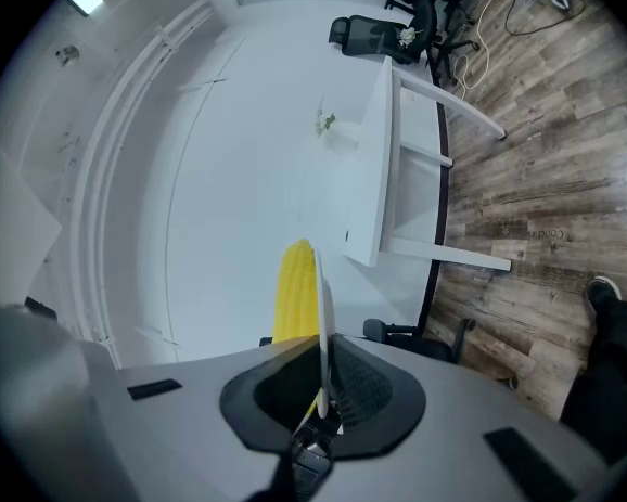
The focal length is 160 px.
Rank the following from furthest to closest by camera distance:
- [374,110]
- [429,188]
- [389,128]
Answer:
[429,188], [374,110], [389,128]

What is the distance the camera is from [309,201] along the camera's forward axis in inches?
43.56

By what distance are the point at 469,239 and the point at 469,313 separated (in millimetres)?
487

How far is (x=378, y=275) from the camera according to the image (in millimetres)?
1115

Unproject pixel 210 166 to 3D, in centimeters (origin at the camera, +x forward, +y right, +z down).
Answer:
(112.5, -82.3, -67.2)

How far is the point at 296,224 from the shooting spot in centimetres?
112.0

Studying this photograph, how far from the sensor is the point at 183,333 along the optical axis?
1.223 meters

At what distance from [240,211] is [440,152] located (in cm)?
168.5

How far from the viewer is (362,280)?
1.122 metres

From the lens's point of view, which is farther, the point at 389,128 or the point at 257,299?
the point at 257,299

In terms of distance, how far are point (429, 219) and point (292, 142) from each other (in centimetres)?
118.4

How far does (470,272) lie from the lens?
0.772m

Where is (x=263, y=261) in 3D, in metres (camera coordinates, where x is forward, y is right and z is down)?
(1.144, -0.359, 0.076)

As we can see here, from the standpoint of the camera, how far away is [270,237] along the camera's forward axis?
1.133 m

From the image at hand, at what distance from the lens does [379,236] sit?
45.6cm

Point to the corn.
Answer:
(297,295)

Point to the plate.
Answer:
[324,316]

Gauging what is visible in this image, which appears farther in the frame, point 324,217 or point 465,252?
point 324,217

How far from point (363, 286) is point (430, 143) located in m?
1.312
